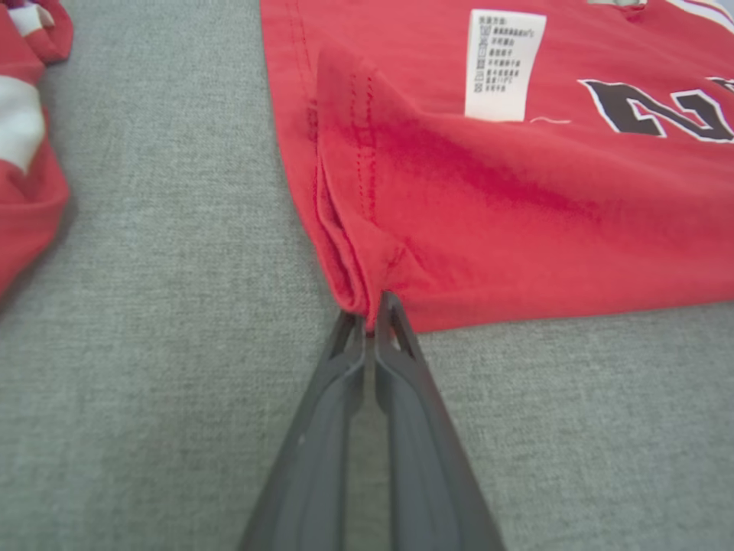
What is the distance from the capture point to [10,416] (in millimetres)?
80

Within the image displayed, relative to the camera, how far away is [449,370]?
99 millimetres

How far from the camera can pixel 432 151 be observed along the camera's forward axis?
0.384ft

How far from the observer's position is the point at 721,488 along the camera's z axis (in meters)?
0.098

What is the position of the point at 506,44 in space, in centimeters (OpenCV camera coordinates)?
(4.2, -7.0, 11.1)

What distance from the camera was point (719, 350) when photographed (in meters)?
0.115

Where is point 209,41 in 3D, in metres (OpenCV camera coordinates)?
(-0.065, -0.097, 0.150)

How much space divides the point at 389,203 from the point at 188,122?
0.245ft

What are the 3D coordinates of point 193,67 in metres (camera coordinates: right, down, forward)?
(-0.067, -0.080, 0.139)

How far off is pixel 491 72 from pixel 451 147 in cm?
2.7

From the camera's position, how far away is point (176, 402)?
3.41 inches

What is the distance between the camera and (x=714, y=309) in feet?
0.402

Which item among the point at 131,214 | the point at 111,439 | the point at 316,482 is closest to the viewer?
the point at 316,482

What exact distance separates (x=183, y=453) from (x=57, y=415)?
3.0 centimetres

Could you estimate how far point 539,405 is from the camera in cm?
9.8

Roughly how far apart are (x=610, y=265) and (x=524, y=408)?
2.30 inches

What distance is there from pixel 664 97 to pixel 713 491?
0.176m

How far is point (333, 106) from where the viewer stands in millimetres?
117

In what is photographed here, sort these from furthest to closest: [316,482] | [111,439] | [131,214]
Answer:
[131,214] > [111,439] > [316,482]

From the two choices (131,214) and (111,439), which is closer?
(111,439)

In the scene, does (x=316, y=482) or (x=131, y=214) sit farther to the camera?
(x=131, y=214)

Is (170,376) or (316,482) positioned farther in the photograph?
(170,376)

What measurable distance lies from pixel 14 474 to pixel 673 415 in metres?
0.164
